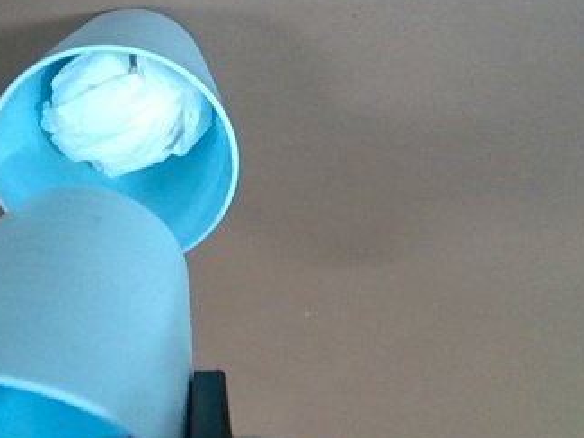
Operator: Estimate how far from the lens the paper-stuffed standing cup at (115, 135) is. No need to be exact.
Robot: 23 centimetres, roughly.
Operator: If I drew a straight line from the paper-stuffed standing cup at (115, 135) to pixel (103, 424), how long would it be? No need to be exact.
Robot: Around 10 centimetres.
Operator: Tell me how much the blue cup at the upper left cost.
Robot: Can't tell from the photo
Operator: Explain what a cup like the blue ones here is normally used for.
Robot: It is normally used for holding drinks.
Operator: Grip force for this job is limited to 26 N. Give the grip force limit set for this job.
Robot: 26 N
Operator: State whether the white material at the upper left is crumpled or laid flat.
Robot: Crumpled
